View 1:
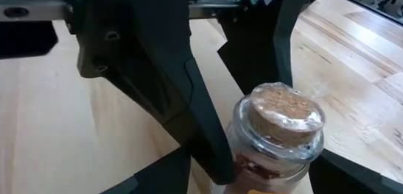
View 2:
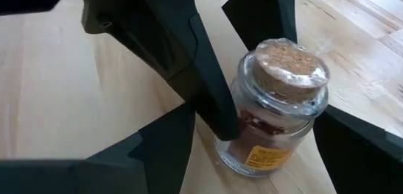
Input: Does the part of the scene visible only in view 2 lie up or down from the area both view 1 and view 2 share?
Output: down
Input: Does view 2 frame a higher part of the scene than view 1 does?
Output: no
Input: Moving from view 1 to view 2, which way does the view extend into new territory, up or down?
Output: down
